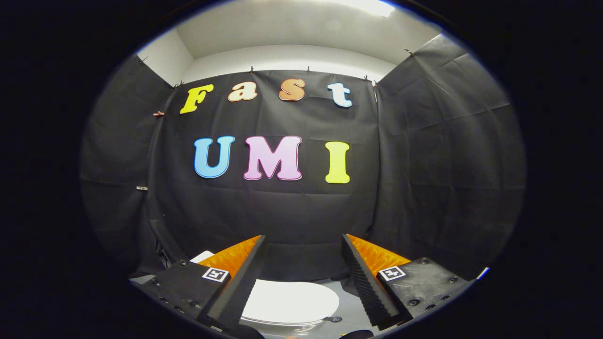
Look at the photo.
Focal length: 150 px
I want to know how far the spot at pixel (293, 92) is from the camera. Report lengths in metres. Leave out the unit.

1.111

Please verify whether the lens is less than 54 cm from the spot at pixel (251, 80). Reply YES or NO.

NO

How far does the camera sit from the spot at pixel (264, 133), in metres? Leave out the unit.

0.985

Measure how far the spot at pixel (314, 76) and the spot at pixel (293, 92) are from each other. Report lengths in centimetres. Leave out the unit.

36.1

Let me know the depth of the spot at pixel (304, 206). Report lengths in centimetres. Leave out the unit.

92.6

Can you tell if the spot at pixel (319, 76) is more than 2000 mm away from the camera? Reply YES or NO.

NO

